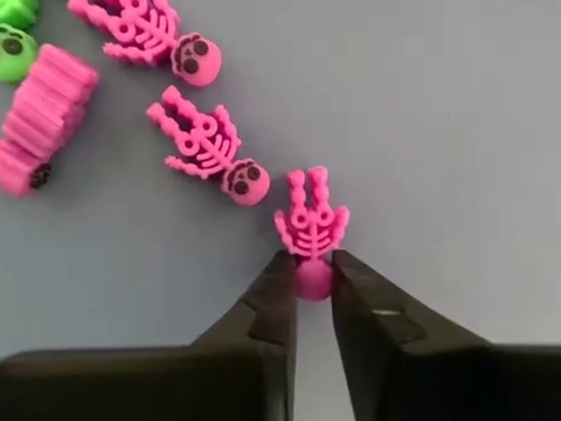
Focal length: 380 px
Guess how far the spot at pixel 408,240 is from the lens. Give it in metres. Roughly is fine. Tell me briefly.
The distance from the camera to the spot at pixel 408,240 is 0.12 metres.
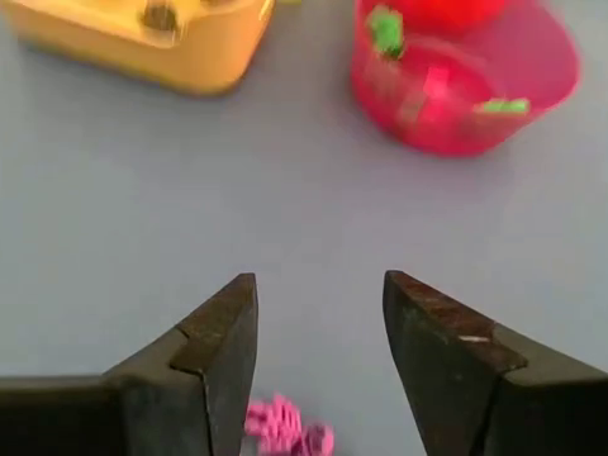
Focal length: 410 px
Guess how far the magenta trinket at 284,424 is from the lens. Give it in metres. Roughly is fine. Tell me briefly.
The distance from the camera to the magenta trinket at 284,424 is 0.14 metres.
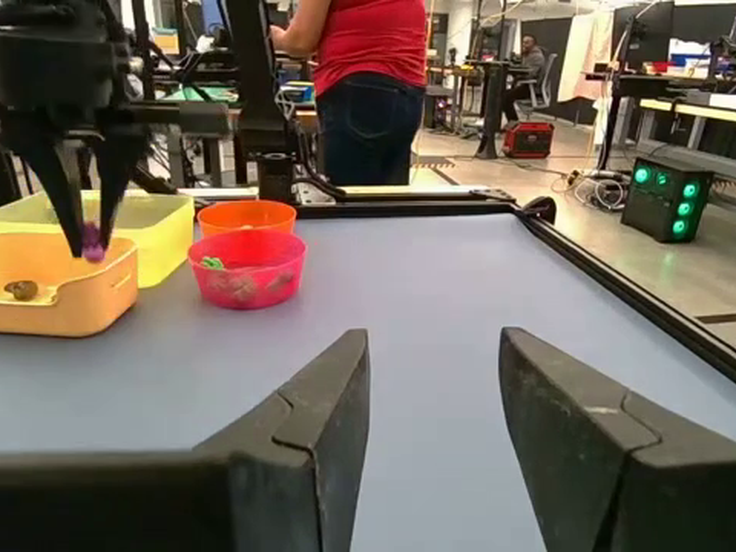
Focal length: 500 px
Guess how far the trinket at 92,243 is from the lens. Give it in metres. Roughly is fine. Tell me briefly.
The distance from the camera to the trinket at 92,243 is 0.33 metres.
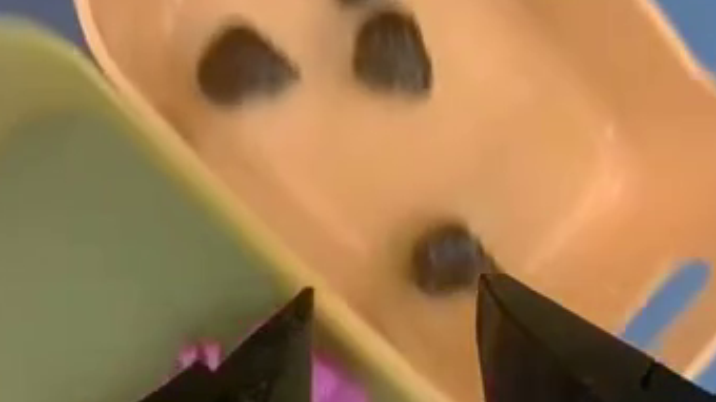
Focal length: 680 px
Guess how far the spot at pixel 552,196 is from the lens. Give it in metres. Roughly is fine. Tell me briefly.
The distance from the camera to the spot at pixel 552,196 is 0.20 metres.
